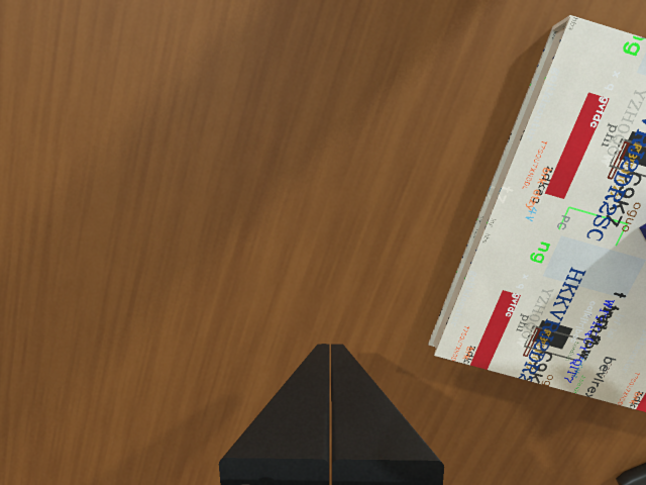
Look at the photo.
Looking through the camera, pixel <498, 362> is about 6.3 in away.
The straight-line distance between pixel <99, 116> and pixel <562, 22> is 8.3 in.
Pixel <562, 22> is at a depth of 5.1 in.
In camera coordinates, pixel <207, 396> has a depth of 7.1 in.
